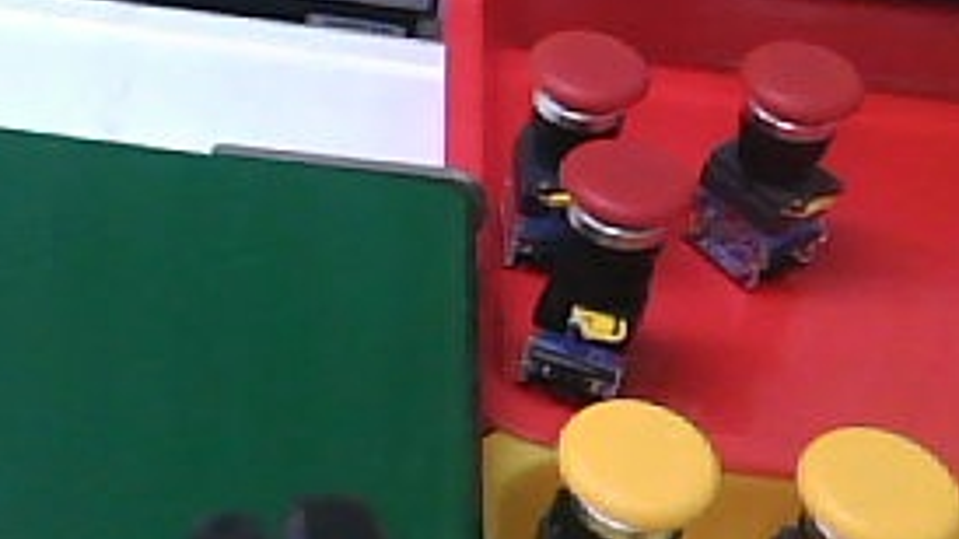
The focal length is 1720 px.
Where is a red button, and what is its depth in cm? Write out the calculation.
Location: (593, 75)
Opposite edges: (533, 71), (649, 71)
Size in pixels = 649 − 533 = 116 px
Physical size ≈ 3.6 cm
Depth = focal length × physical size ÷ size in pixels = 1720 × 3.6 ÷ 116 = 53.4 cm
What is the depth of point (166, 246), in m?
0.462
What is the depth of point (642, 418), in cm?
41.7
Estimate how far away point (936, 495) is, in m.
0.405
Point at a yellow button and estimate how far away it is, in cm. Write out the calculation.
Location: (638, 460)
Opposite edges: (585, 410), (691, 516)
Size in pixels = √((691 − 585)² + (516 − 410)²) = 150 px
Physical size ≈ 3.5 cm
Depth = focal length × physical size ÷ size in pixels = 1720 × 3.5 ÷ 150 = 40.1 cm
